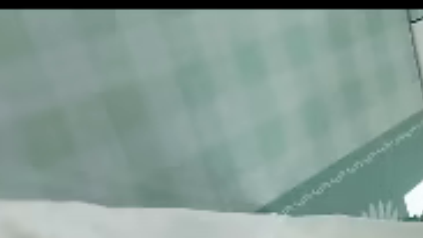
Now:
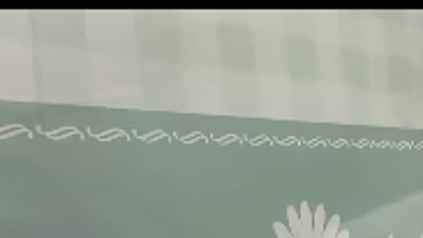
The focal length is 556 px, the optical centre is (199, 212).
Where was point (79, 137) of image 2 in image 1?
out of view
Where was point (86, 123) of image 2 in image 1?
out of view
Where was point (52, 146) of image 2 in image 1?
out of view
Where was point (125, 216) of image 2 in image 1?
out of view
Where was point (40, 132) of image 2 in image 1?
out of view
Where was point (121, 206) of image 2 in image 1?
out of view
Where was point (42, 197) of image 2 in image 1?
out of view
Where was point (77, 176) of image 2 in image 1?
out of view
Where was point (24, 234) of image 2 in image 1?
out of view
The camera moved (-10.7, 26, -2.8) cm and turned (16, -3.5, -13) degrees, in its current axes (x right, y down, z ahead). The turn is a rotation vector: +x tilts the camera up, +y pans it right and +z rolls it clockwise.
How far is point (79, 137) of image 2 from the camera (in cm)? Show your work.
In image 1: out of view, so can't triangulate
Depth ≈ 36.2 cm
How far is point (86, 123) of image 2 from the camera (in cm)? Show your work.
In image 1: out of view, so can't triangulate
Depth ≈ 36.6 cm
